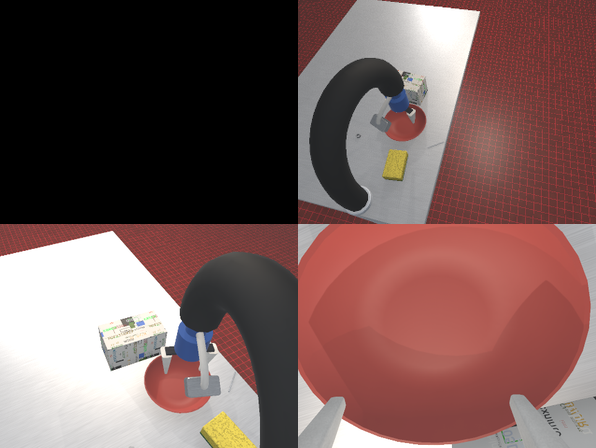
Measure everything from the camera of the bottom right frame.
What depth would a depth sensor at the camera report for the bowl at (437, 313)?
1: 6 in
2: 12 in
1
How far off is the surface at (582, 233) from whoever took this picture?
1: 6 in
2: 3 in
1
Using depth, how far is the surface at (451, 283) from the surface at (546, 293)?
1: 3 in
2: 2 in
2
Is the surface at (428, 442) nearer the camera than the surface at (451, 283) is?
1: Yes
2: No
2
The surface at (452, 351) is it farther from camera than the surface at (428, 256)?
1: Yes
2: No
1
